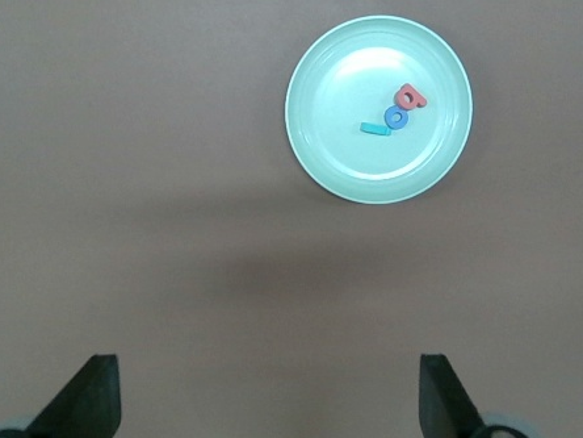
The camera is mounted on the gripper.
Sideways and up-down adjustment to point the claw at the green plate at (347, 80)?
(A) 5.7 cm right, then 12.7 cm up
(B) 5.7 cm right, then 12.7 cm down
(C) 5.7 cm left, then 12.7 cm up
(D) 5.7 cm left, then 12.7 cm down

(A) 5.7 cm right, then 12.7 cm up

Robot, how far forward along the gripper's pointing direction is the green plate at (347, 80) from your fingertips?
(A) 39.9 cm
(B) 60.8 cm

(A) 39.9 cm

